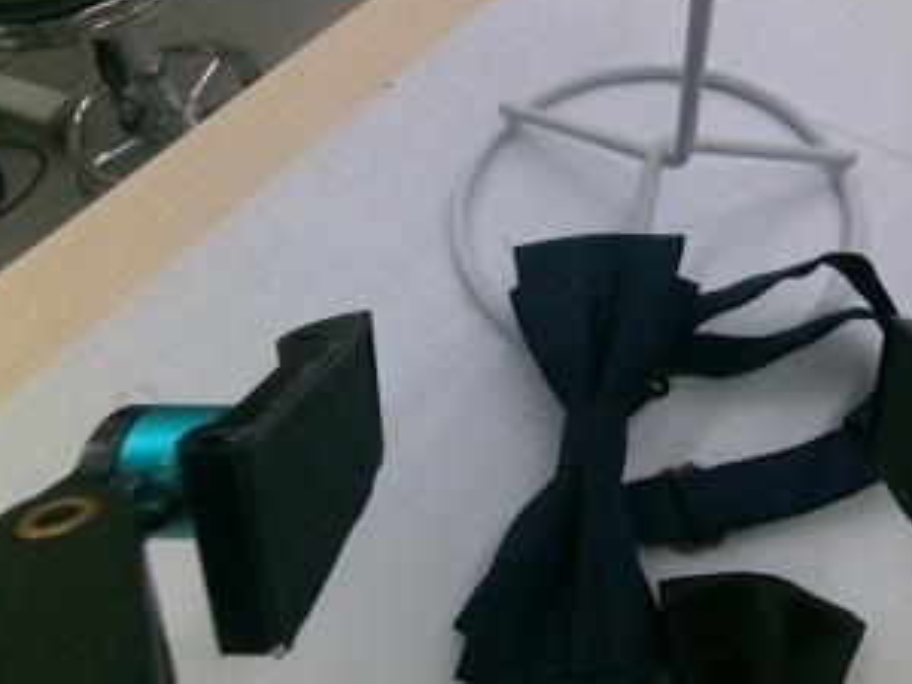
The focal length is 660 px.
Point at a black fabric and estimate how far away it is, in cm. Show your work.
Pixel: (755, 630)
Edge pixels: (667, 629), (861, 629)
Apparent size = 861 − 667 = 194 px
Real size ≈ 4.6 cm
Depth = focal length × real size / apparent size = 660 × 4.6 / 194 = 15.6 cm
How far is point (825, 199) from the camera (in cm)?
22.3
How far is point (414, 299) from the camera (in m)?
0.212
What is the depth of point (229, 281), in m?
0.220
